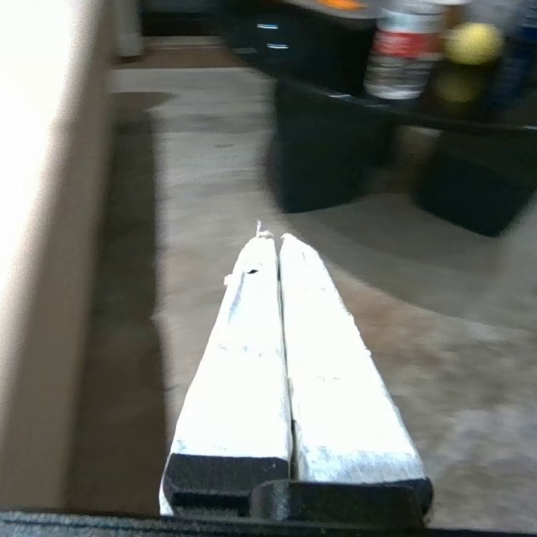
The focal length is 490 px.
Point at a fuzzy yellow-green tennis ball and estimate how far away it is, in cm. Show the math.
Pixel: (473, 47)
Edges: (448, 42), (502, 46)
Apparent size = √((502 - 448)² + (46 - 42)²) = 54 px
Real size ≈ 8.8 cm
Distance from the camera = focal length · real size / apparent size = 490 · 8.8 / 54 = 79.9 cm
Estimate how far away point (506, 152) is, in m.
1.04
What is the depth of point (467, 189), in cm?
114.4
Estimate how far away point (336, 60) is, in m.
0.84
